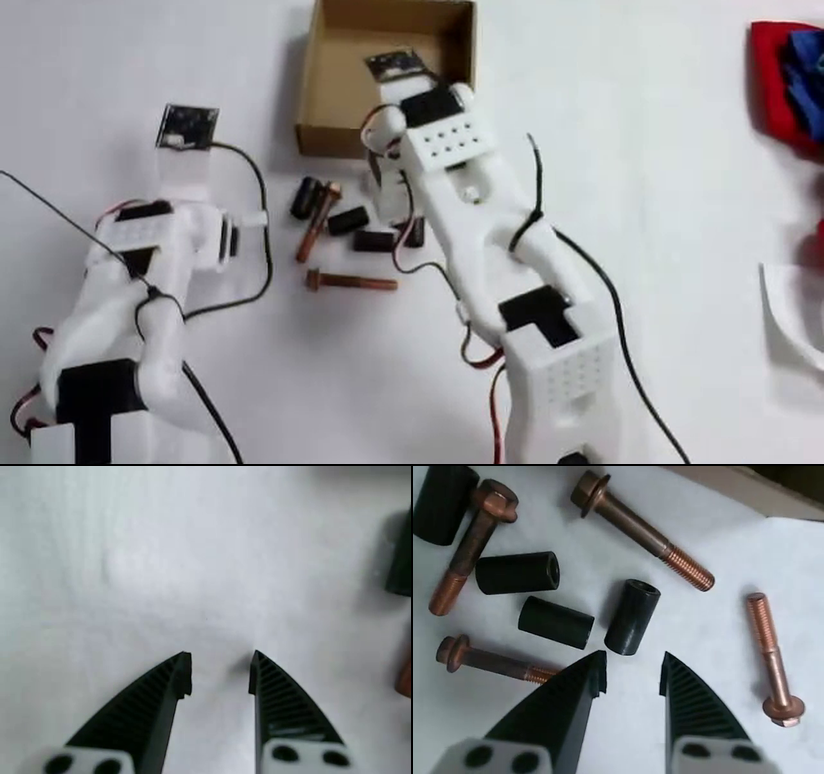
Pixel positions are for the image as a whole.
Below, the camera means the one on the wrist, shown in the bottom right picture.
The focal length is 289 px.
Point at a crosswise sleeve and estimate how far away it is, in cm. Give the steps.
Location: (555, 622)
Endpoints: (520, 611), (589, 634)
Size in the image = √((589 − 520)² + (634 − 611)²) = 73 px
Physical size ≈ 3.5 cm
Depth = focal length × physical size ÷ size in the image = 289 × 3.5 ÷ 73 = 13.9 cm
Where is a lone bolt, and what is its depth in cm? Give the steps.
Location: (772, 655)
Endpoints: (746, 599), (790, 727)
Size in the image = √((790 − 746)² + (727 − 599)²) = 135 px
Physical size ≈ 7.4 cm
Depth = focal length × physical size ÷ size in the image = 289 × 7.4 ÷ 135 = 15.8 cm
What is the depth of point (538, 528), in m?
0.137
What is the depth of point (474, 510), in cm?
13.5
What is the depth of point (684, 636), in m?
0.156
